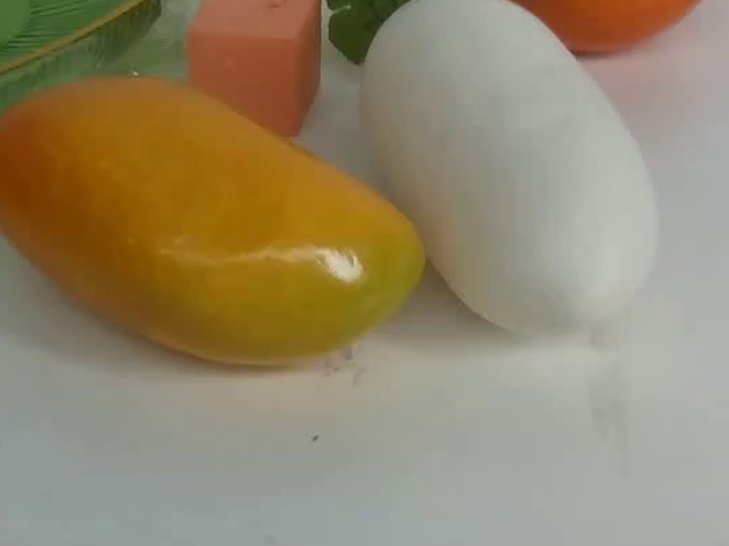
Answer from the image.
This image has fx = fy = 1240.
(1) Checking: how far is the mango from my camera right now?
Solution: roughly 11.3 inches
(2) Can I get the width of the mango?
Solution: roughly 2.4 inches
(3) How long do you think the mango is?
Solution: roughly 4.4 inches
